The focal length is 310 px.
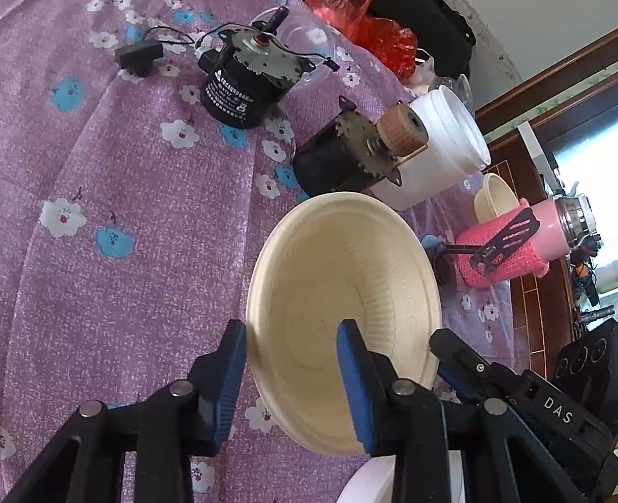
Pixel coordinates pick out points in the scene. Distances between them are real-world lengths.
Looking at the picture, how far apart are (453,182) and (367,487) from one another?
24.9 centimetres

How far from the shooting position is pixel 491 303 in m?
0.382

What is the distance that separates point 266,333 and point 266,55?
171mm

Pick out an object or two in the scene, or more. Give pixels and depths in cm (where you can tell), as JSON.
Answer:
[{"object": "pink knit-covered flask", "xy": [550, 233], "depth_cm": 26.3}, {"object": "red bag", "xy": [364, 27], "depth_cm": 76.6}, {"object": "small cream bowl", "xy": [495, 199]}, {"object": "white plastic jar", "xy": [439, 143], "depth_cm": 22.1}, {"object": "cream ribbed bowl", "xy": [343, 290]}, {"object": "purple flowered tablecloth", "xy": [65, 158], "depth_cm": 12.8}]

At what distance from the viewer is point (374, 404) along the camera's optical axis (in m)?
0.074

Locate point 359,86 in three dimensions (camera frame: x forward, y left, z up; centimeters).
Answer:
(33.6, -6.3, 20.0)

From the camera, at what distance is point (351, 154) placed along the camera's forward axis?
0.198 metres

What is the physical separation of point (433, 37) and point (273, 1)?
1045mm

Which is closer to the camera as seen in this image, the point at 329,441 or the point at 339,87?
the point at 329,441

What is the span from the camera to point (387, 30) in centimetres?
78.3

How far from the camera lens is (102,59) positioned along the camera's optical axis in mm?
153

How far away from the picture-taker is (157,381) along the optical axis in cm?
13.0

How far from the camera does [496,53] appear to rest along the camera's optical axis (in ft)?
3.806

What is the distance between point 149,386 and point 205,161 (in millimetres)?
138

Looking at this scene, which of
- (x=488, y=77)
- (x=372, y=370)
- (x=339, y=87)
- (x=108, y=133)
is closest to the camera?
(x=372, y=370)

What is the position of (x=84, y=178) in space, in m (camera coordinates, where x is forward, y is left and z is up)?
(0.133, 0.122, 0.040)

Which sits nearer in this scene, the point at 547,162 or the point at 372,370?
the point at 372,370

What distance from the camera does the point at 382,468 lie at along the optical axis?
15.6 centimetres
